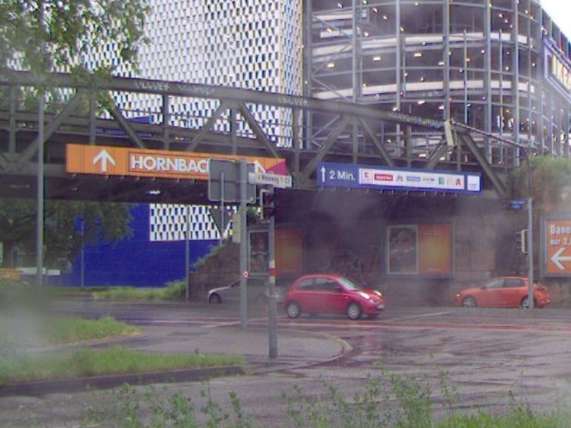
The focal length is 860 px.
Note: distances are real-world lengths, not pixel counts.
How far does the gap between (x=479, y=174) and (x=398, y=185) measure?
5786 mm

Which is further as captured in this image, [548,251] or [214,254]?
[214,254]

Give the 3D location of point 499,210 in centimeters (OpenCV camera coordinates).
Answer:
(1056, -13, 4184)

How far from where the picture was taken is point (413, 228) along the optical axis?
1719 inches

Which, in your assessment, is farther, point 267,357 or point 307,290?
point 307,290

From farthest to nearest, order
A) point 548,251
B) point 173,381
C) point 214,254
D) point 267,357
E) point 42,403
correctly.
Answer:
1. point 214,254
2. point 548,251
3. point 267,357
4. point 173,381
5. point 42,403

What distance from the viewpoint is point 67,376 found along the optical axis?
12.2 m

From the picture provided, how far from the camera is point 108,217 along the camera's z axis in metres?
64.0

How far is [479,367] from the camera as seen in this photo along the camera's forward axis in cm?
1304

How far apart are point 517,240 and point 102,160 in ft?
53.3

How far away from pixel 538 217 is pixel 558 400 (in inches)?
1404

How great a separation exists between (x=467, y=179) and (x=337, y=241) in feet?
27.4

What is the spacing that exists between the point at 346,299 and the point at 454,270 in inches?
566

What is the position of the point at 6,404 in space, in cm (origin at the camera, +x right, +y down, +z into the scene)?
(-375, 249, 1189)

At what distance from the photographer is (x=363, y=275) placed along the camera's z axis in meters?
45.1

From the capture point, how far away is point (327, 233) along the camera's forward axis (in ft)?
152

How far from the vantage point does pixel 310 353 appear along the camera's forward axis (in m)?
16.3

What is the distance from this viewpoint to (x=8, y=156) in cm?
3220

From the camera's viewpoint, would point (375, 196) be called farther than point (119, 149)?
Yes

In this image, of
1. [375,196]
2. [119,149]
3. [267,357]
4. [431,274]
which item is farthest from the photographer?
[375,196]

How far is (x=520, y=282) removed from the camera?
35.4m

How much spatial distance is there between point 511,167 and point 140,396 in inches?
1278

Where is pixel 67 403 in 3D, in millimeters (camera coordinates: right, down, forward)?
(-3036, 2550, 12205)
